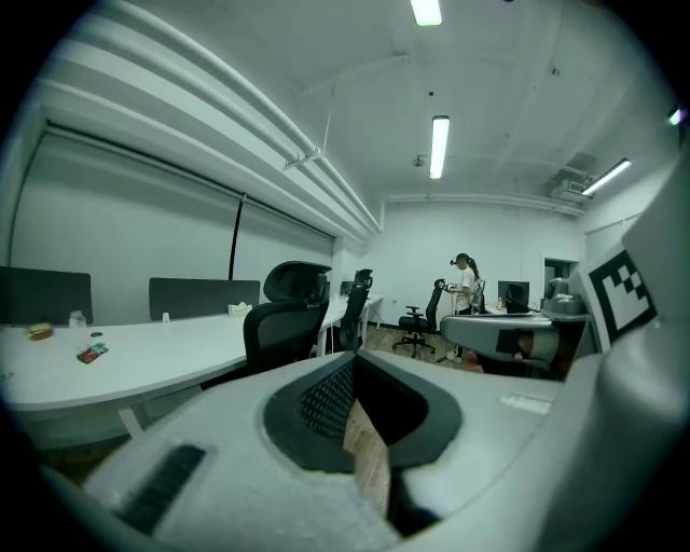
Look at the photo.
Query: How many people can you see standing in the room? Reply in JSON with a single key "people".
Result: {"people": 1}
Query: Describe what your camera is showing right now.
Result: A wide fisheye view of an office with white desks, black chairs, dark desk dividers and pipes along the ceiling, with someone standing toward the back and pale grey equipment bearing a black-and-white marker close to the camera.
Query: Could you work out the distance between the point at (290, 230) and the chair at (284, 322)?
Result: About 1.55 m, straight-line.
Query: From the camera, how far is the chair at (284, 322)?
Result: 0.56 m.
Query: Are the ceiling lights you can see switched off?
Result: No, they're on.
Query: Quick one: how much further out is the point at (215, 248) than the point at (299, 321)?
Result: 0.44 m behind.
